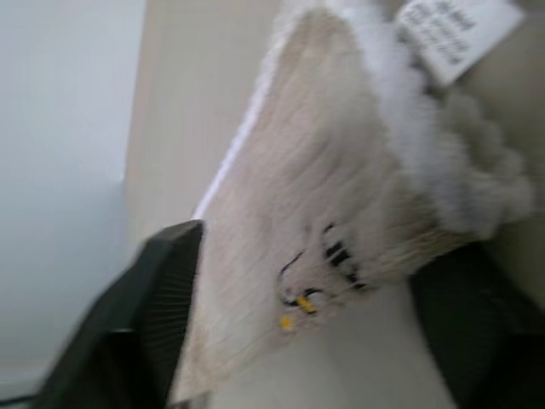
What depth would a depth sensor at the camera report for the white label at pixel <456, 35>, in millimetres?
Around 75 millimetres
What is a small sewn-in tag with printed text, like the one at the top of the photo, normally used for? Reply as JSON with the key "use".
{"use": "giving product or care information"}
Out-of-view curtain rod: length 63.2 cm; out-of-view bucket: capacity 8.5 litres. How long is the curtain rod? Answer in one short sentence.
The curtain rod is 63.2 cm long.
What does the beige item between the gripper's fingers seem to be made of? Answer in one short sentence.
It seems to be made of soft, fuzzy fabric.
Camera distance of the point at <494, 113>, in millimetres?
Around 69 millimetres
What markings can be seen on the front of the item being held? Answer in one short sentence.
It has a small design in black and yellow.
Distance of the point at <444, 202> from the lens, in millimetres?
Around 63 millimetres
